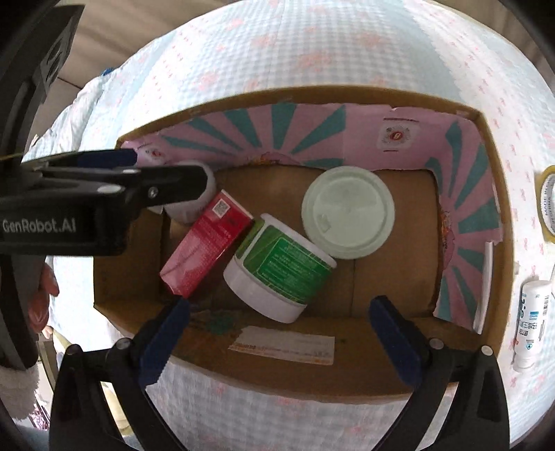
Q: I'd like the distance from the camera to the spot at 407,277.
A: 0.159 metres
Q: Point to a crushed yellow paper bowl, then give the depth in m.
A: I don't see any crushed yellow paper bowl in this image.
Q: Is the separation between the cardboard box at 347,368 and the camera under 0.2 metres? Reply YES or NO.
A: YES
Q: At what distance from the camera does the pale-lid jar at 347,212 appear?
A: 0.143 metres
